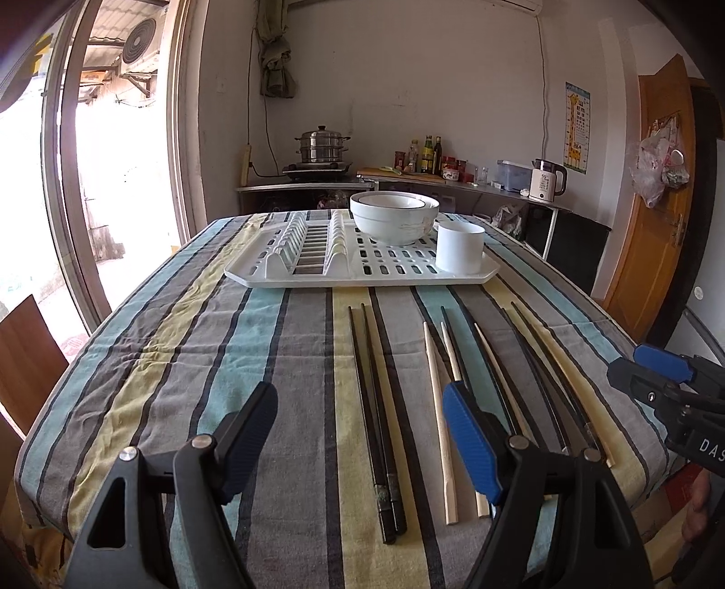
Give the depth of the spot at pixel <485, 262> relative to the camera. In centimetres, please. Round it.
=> 39 cm
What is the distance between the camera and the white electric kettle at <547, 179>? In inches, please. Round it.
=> 42 in
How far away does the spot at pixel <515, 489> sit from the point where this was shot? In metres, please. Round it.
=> 0.05 m
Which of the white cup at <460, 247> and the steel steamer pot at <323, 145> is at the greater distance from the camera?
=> The steel steamer pot
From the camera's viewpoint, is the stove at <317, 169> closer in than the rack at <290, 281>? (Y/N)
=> N
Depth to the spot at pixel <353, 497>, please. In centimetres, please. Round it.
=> 14 cm
